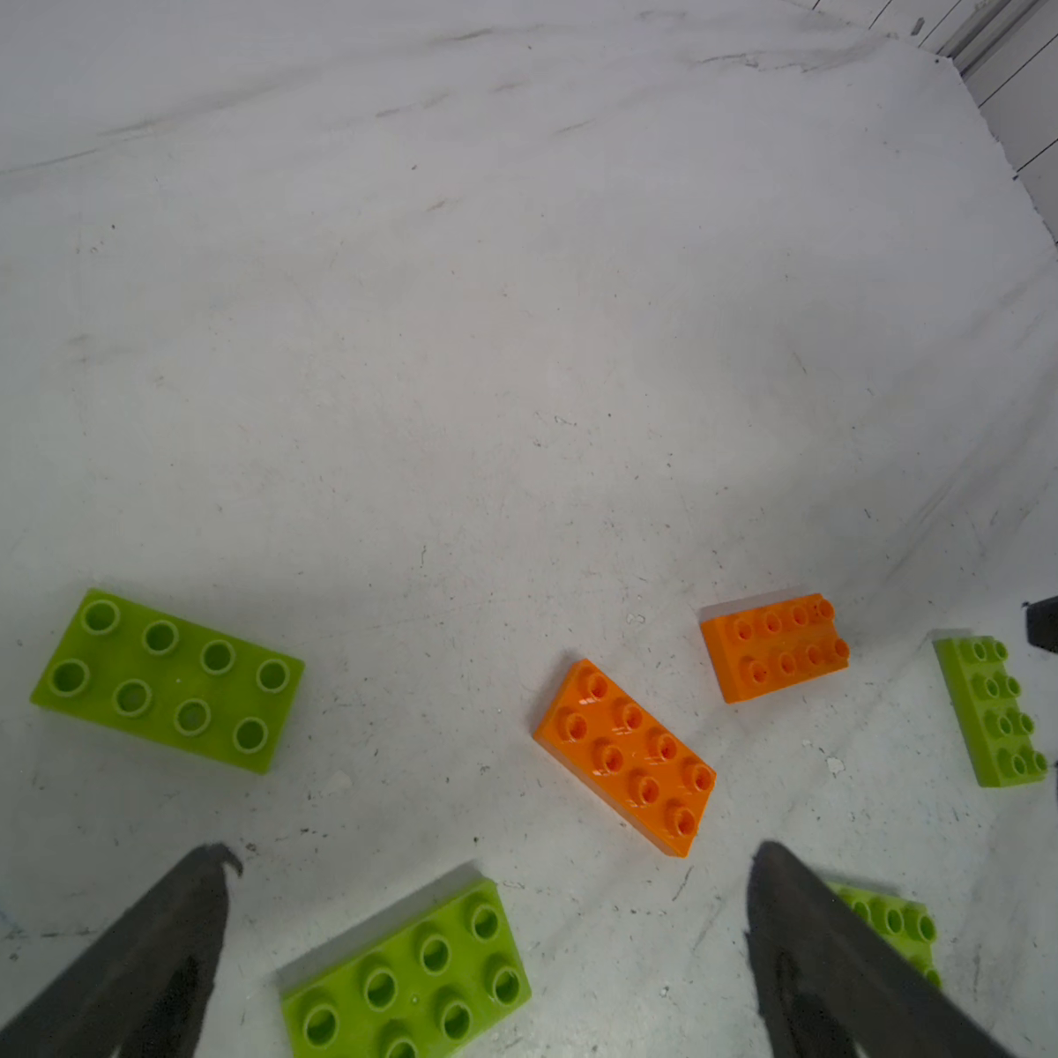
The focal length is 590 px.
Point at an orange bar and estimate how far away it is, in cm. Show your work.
Position in the image: (602, 736)
Endpoints: (556, 695), (700, 822)
Size in pixels = sqrt((700 - 556)^2 + (822 - 695)^2) = 192 px
True size: about 6.3 cm
Depth = focal length * true size / size in pixels = 590 * 6.3 / 192 = 19.4 cm
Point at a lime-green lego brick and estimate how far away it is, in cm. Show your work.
Position in the image: (149, 670)
Endpoints: (59, 644), (284, 722)
Size in pixels = sqrt((284 - 59)^2 + (722 - 644)^2) = 238 px
True size: about 6.2 cm
Depth = focal length * true size / size in pixels = 590 * 6.2 / 238 = 15.4 cm
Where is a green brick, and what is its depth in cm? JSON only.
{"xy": [984, 689], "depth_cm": 27.1}
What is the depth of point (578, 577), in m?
0.23
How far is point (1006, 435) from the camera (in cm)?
37.5
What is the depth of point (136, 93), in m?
0.24
